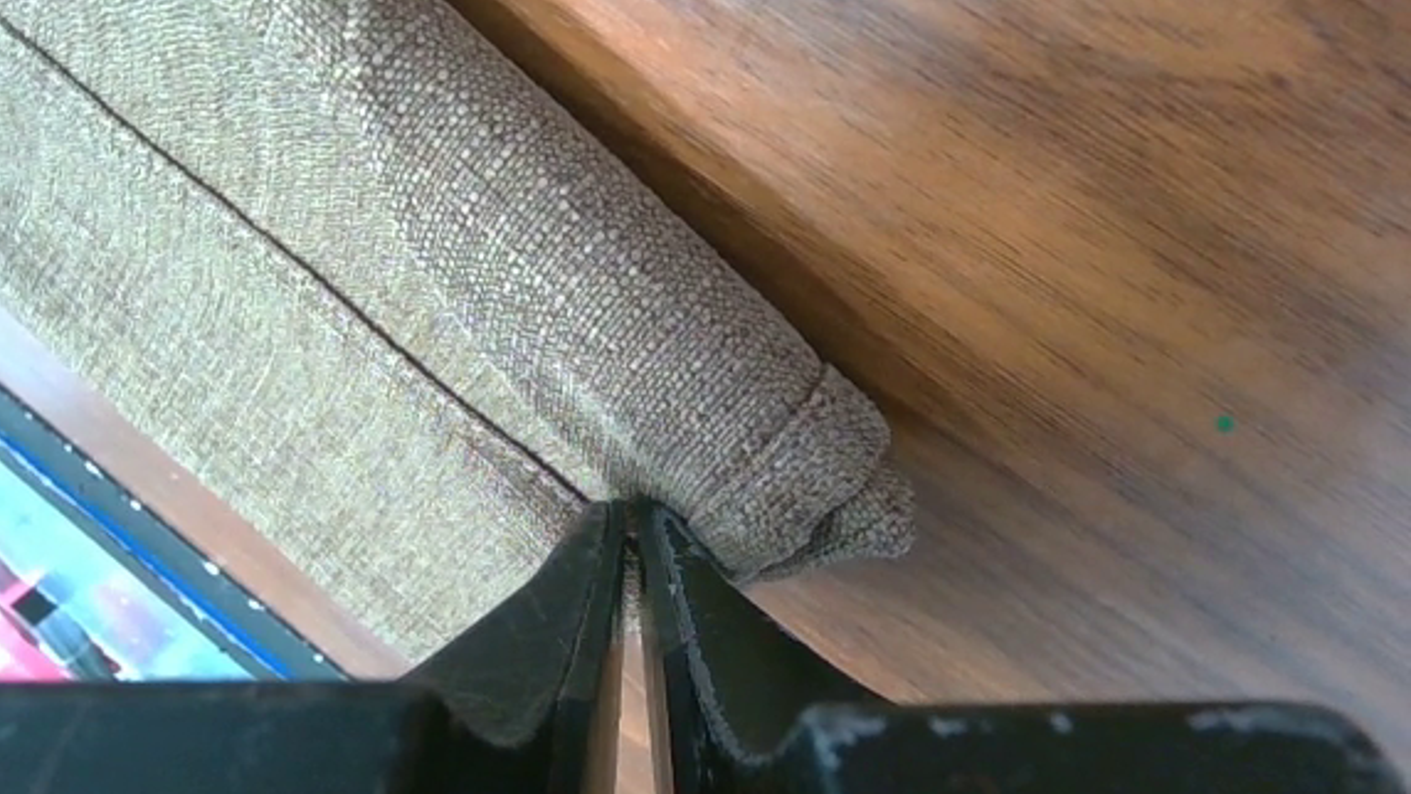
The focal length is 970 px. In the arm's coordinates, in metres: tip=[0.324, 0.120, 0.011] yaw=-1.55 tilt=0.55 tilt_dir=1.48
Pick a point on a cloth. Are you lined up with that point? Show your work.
Cloth: pixel (164, 92)
Spot straight below the gripper: (656, 487)
Offset right in the image ≈ -0.084 m
Offset up in the image ≈ 0.047 m
Image right, in the arm's axes = (cos(yaw), sin(yaw)) = (cos(-1.55), sin(-1.55)) = (0.021, -1.000)
Image up, in the arm's axes = (-sin(yaw), cos(yaw)) = (1.000, 0.021)
Move = offset right × image right + offset up × image up = -0.084 × (0.021, -1.000) + 0.047 × (1.000, 0.021) = (0.045, 0.085) m
Target = tip + move = (0.324, 0.120) + (0.045, 0.085) = (0.369, 0.205) m
Distance to move = √(0.045² + 0.085²) = 0.096 m
Lined up (within 0.02 m)? 0.096 ≥ 0.02, so no
